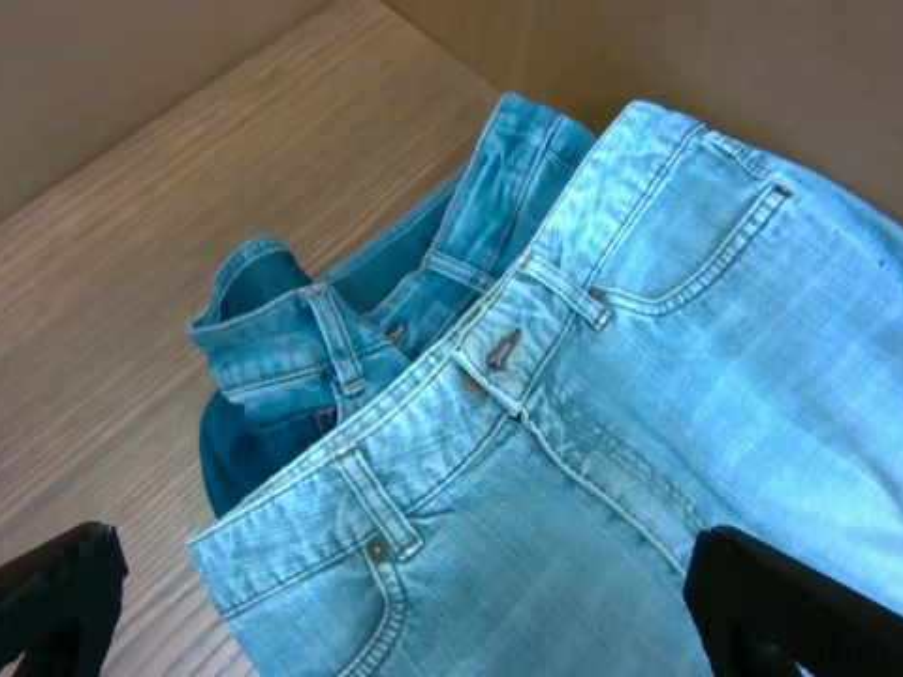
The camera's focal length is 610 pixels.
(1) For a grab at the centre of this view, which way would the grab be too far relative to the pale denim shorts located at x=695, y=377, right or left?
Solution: left
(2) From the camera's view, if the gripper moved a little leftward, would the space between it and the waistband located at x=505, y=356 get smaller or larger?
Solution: larger
